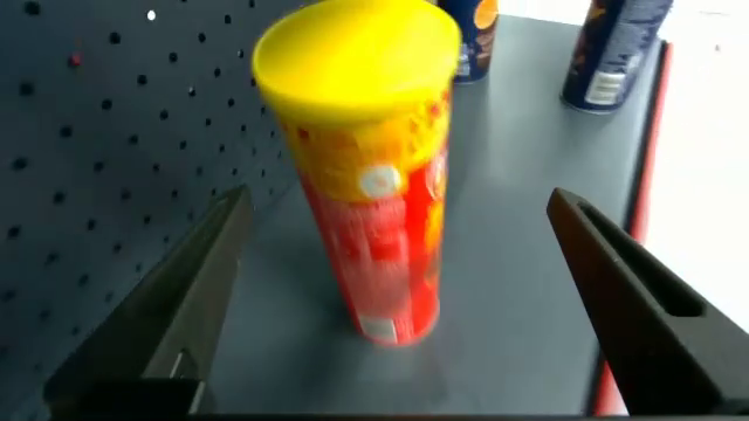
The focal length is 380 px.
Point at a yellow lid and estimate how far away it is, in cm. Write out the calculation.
Location: (355, 57)
Edges: (252, 60), (457, 60)
Size in the image = 457 - 252 = 205 px
Actual size ≈ 6.9 cm
Depth = focal length · actual size / size in the image = 380 · 6.9 / 205 = 12.8 cm
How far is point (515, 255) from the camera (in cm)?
30.7
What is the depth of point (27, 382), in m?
0.23
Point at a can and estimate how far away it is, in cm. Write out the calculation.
Location: (623, 21)
Edges: (579, 33), (642, 62)
Size in the image = √((642 - 579)² + (62 - 33)²) = 69 px
Actual size ≈ 6.5 cm
Depth = focal length · actual size / size in the image = 380 · 6.5 / 69 = 35.8 cm
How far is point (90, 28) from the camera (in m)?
0.20
